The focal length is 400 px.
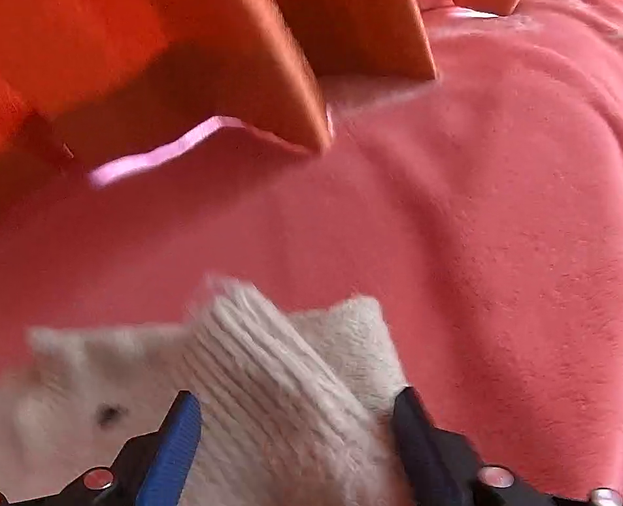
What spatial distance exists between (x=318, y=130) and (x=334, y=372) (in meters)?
0.16

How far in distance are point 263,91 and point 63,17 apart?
15.4cm

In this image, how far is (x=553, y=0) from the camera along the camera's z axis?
0.941 ft

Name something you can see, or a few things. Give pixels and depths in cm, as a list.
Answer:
- cream knit garment (294, 435): 11.5 cm
- pink blanket (588, 266): 14.4 cm

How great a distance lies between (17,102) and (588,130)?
450 millimetres

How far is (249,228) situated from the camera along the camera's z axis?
0.23 metres

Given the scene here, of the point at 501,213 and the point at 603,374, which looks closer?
the point at 603,374

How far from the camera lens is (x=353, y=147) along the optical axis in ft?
0.79

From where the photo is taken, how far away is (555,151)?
0.19 metres

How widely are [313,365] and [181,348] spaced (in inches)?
2.41

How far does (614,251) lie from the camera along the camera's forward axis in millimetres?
144

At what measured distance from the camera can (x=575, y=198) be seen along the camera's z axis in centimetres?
16.6

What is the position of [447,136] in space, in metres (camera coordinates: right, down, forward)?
(0.079, -0.069, 0.219)

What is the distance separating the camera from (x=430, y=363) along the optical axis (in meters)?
0.15

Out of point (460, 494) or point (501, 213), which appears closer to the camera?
point (460, 494)

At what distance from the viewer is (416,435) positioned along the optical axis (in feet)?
0.31

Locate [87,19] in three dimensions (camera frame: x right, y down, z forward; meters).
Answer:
(-0.148, -0.166, 0.210)

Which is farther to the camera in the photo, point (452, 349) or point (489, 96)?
point (489, 96)
